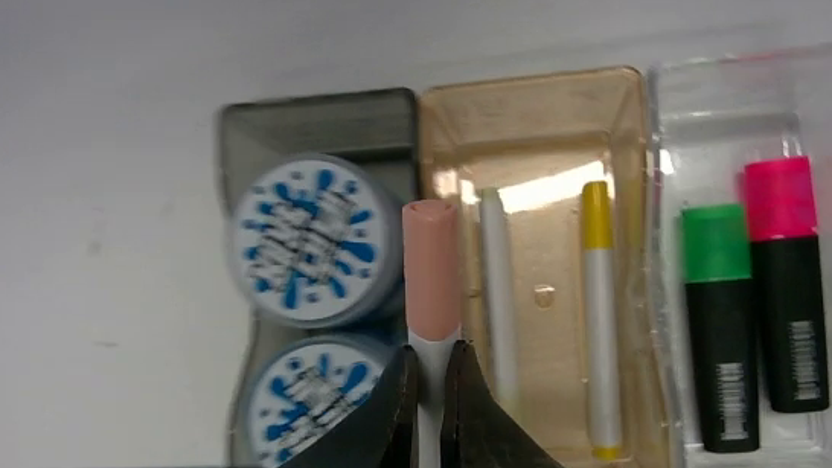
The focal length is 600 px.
<question>Give an estimate of the overall length of the pink-capped highlighter at (780, 205). Tell me briefly.</question>
<answer>At its longest, the pink-capped highlighter at (780, 205) measures roughly 0.10m.</answer>
<question>the pink-capped highlighter at (780, 205) broader than 0.06m
Answer yes or no.</question>
<answer>No.</answer>
<question>What depth would a depth sensor at the camera report for the green cap? Tell me briefly.</question>
<answer>The estimated depth of the green cap from the camera is 0.25m.</answer>
